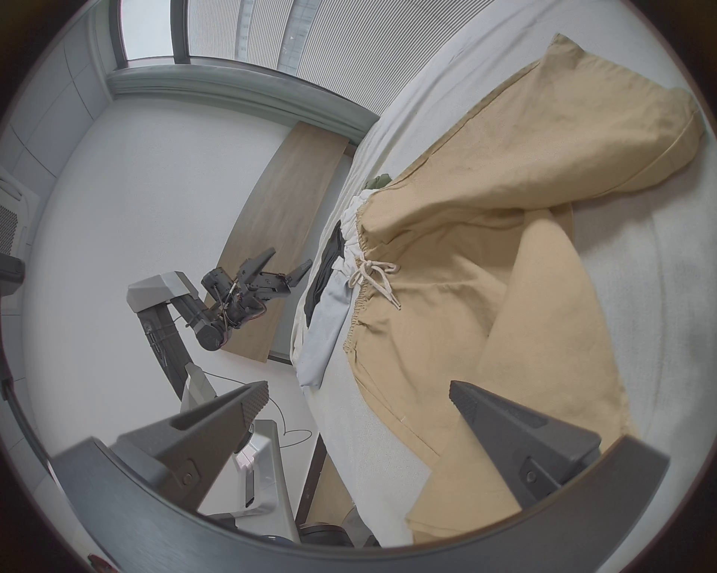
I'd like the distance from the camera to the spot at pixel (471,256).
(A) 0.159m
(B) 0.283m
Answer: A
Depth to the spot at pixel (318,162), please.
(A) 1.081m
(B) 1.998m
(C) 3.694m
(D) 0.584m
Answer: A
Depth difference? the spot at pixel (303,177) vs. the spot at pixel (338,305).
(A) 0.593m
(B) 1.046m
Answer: A
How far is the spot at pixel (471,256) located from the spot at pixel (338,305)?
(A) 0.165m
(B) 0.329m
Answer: B
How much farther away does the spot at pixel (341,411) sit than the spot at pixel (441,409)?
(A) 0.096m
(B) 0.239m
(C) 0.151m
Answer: C
